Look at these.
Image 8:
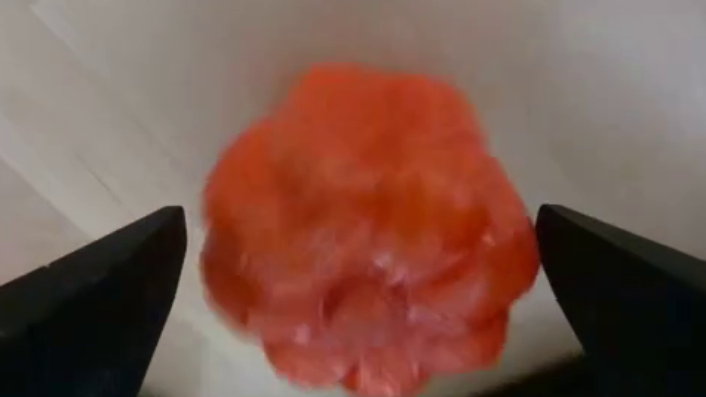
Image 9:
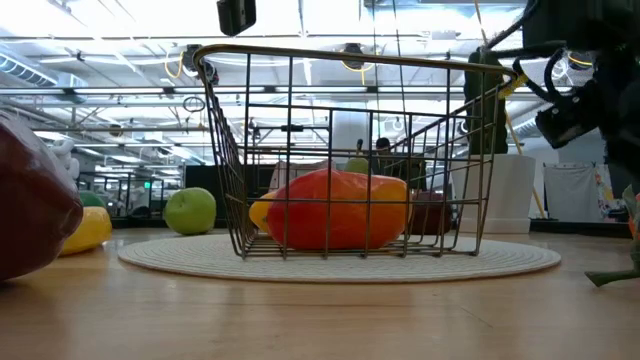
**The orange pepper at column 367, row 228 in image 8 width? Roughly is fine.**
Just about 7 cm.

